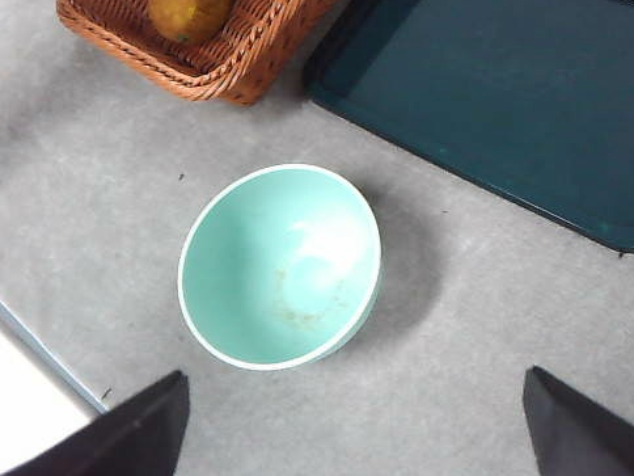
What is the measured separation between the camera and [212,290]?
365mm

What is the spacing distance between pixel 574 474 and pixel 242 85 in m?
0.365

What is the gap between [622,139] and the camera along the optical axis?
342 mm

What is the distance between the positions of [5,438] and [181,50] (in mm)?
311

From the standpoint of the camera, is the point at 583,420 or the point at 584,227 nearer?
the point at 583,420

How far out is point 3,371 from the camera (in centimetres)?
43.1

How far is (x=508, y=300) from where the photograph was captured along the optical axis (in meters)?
0.334

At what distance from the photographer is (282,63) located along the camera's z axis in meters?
0.440

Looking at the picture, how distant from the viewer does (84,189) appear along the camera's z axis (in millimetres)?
471

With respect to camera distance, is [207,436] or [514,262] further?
[207,436]

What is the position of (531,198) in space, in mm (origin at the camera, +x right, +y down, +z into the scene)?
(127, -23, 345)

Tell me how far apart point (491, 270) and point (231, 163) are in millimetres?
204

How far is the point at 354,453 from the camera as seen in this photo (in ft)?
1.088

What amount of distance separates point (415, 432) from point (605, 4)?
0.297 m

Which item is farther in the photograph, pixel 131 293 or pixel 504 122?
pixel 131 293

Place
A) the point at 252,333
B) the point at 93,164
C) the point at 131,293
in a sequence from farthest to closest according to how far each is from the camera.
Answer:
1. the point at 93,164
2. the point at 131,293
3. the point at 252,333

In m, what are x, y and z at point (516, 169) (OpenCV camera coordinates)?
(0.123, -0.042, 0.356)

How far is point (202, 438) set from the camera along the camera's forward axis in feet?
1.200

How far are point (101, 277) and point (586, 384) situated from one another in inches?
12.87

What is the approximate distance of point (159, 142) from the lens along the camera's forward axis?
0.465 meters

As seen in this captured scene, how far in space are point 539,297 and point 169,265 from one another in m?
0.247

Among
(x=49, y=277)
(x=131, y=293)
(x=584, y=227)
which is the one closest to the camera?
(x=584, y=227)

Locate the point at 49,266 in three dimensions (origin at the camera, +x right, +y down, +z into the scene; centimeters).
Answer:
(-19.7, 2.2, 45.3)
